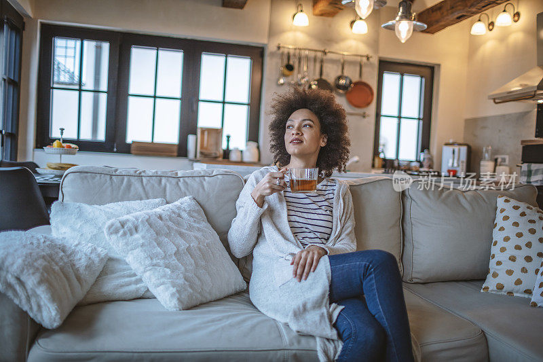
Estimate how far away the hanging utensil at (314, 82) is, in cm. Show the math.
Edge pixels: (316, 55), (309, 89)
Actual size ≈ 36.6 cm
Size in pixels = √((316 - 309)² + (89 - 55)²) = 35 px
Focal length ≈ 440 px
Depth = focal length × actual size / size in pixels = 440 × 36.6 / 35 = 460.1 cm
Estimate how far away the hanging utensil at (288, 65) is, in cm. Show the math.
Edge pixels: (289, 52), (287, 77)
Actual size ≈ 25.8 cm
Size in pixels = √((289 - 287)² + (77 - 52)²) = 25 px
Depth = focal length × actual size / size in pixels = 440 × 25.8 / 25 = 454.1 cm
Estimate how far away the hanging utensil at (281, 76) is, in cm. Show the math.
Edge pixels: (281, 52), (281, 86)
Actual size ≈ 34.9 cm
Size in pixels = 86 - 52 = 34 px
Depth = focal length × actual size / size in pixels = 440 × 34.9 / 34 = 451.6 cm
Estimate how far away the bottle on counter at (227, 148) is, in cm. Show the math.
Edge pixels: (227, 134), (226, 159)
Actual size ≈ 25.8 cm
Size in pixels = √((227 - 226)² + (159 - 134)²) = 25 px
Depth = focal length × actual size / size in pixels = 440 × 25.8 / 25 = 454.1 cm
